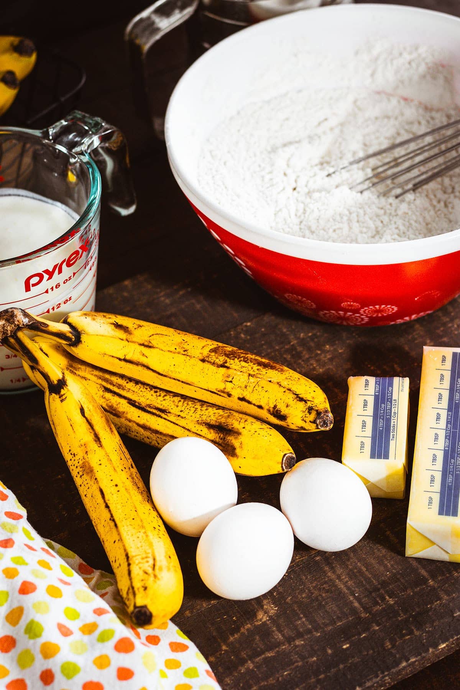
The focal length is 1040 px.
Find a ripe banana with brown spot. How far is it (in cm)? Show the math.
Location: (193, 368)
Opposite edges: (19, 310), (331, 414)
Size in the image = √((331 - 19)² + (414 - 310)²) = 329 px
Real size ≈ 18.3 cm
Distance from the camera = focal length × real size / size in the image = 1040 × 18.3 / 329 = 57.8 cm
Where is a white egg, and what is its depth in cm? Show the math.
Location: (192, 484)
Opposite edges: (191, 436), (192, 536)
Size in the image = √((192 - 191)² + (536 - 436)²) = 100 px
Real size ≈ 5.1 cm
Distance from the camera = focal length × real size / size in the image = 1040 × 5.1 / 100 = 53.0 cm
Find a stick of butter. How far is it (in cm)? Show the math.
Location: (378, 432)
Opposite edges: (375, 376), (381, 497)
Size in the image = √((381 - 375)² + (497 - 376)²) = 121 px
Real size ≈ 6.5 cm
Distance from the camera = focal length × real size / size in the image = 1040 × 6.5 / 121 = 55.9 cm
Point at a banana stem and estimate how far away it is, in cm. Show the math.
Location: (34, 357)
Opposite edges: (10, 335), (61, 382)
Size in the image = √((61 - 10)² + (382 - 335)²) = 69 px
Real size ≈ 3.7 cm
Distance from the camera = focal length × real size / size in the image = 1040 × 3.7 / 69 = 55.8 cm
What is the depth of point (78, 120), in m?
0.630
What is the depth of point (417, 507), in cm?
53.1
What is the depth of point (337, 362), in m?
0.630
